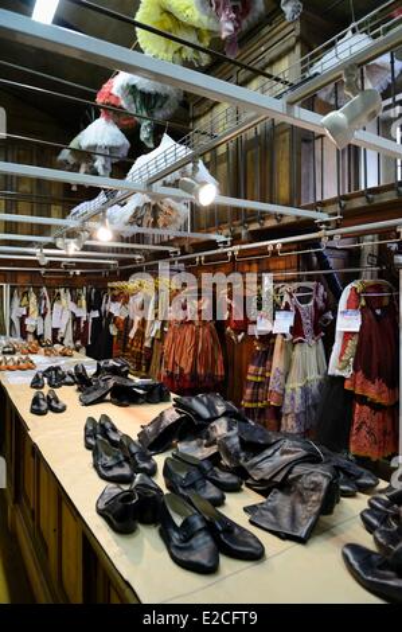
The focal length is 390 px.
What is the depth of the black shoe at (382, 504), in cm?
115.0
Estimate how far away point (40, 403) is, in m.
2.368
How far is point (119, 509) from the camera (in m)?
1.127
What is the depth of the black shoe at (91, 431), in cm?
184.4
